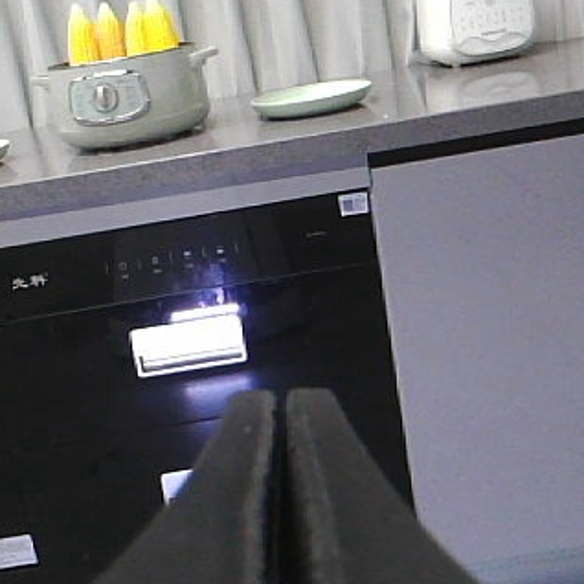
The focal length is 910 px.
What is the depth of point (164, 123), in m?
1.375
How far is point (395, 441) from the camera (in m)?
1.394
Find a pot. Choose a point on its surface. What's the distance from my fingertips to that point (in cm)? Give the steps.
Where the fingertips would meet: at (283, 458), depth ≈ 12.0 cm
Pot: at (138, 98), depth ≈ 134.4 cm
Ahead = object depth − fingertip depth = 134.4 − 12.0 = 122.4 cm
Right of the fingertips ≈ -21.3 cm
Down from the fingertips ≈ -22.8 cm
Straight-line distance = √(ahead² + right² + down²) = √(122.4² + (-21.3)² + (-22.8)²) = 126.3 cm
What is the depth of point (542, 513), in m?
1.433
